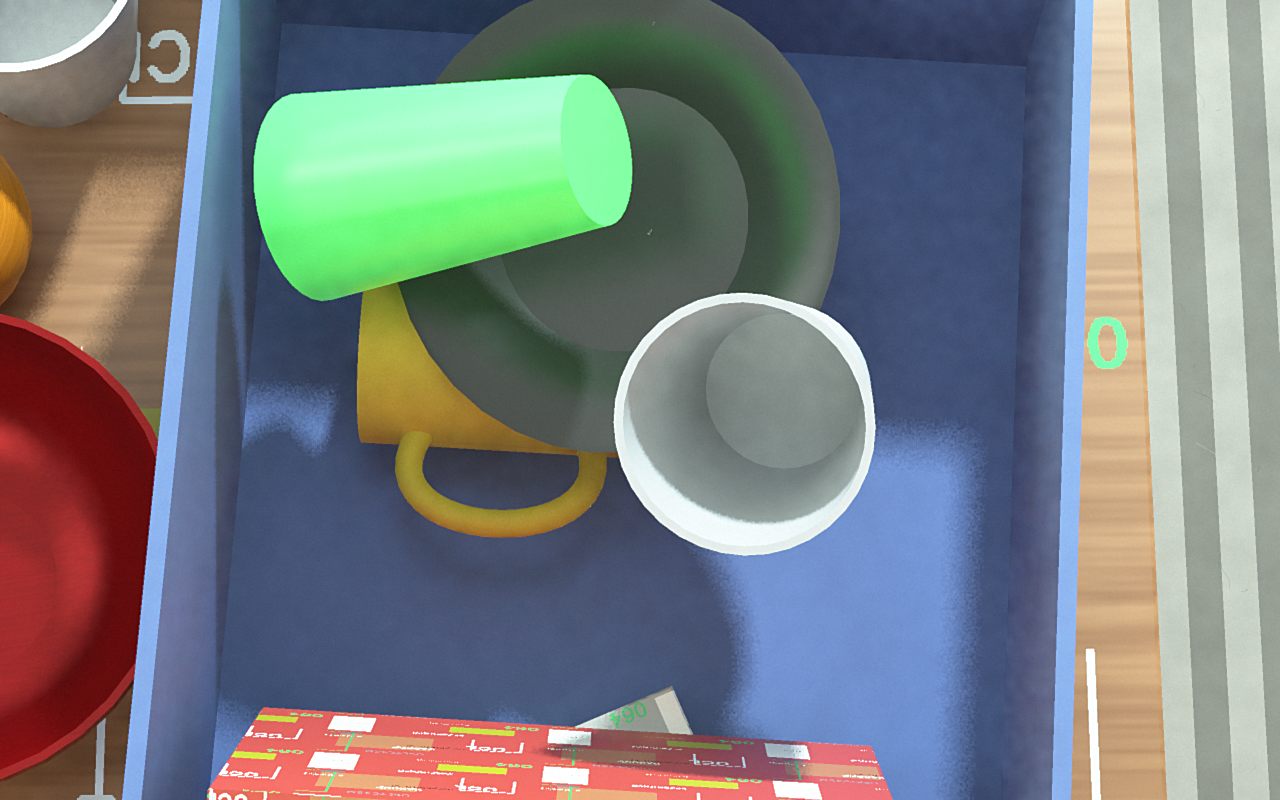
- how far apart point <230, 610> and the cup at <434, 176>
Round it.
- Best guess: 0.2 m.
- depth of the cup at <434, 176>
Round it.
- Approximately 1.2 m.
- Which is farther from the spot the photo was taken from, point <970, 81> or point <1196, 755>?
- Point <1196, 755> is the farther one.
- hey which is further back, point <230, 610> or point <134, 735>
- The farther one is point <230, 610>.
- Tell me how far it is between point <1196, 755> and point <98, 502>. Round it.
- 1.0 m
